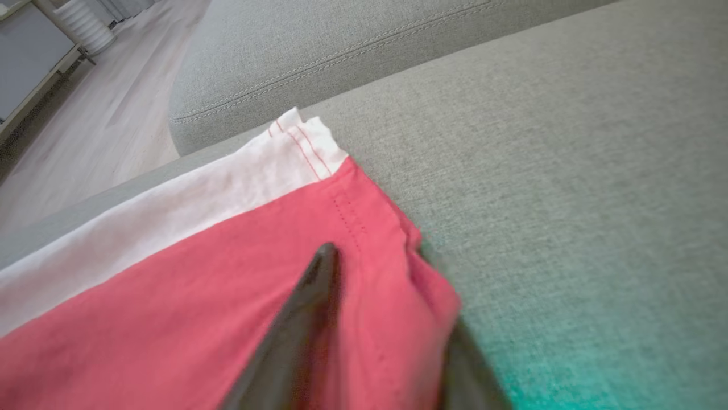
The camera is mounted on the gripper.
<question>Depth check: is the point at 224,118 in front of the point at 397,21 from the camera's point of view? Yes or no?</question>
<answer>no</answer>
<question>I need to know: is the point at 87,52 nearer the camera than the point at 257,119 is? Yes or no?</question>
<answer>no</answer>
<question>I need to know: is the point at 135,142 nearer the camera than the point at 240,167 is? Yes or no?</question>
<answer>no</answer>
